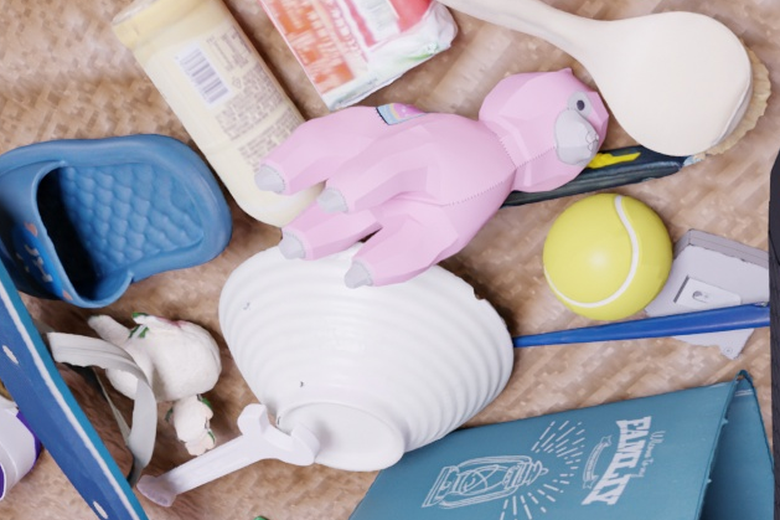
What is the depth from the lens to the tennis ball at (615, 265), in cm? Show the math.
Edges: (542, 256), (672, 256)
Actual size parallel to the image plane: about 6.7 cm
Size in pixels = 672 - 542 = 130 px
Focal length: about 1140 px
Distance = focal length * actual size / size in pixels = 1140 * 6.7 / 130 = 58.8 cm
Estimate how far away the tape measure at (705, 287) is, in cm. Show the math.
Edges: (736, 241), (688, 343)
Actual size parallel to the image plane: about 6.0 cm
Size in pixels = sqrt((736 - 688)^2 + (343 - 241)^2) = 113 px
Distance = focal length * actual size / size in pixels = 1140 * 6.0 / 113 = 60.5 cm
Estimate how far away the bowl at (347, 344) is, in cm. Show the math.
Edges: (228, 350), (514, 350)
Actual size parallel to the image plane: about 16.4 cm
Size in pixels = 514 - 228 = 286 px
Distance = focal length * actual size / size in pixels = 1140 * 16.4 / 286 = 65.4 cm
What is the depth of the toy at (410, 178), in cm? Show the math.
Edges: (259, 185), (609, 114)
Actual size parallel to the image plane: about 17.6 cm
Size in pixels = sqrt((609 - 259)^2 + (185 - 114)^2) = 357 px
Distance = focal length * actual size / size in pixels = 1140 * 17.6 / 357 = 56.2 cm
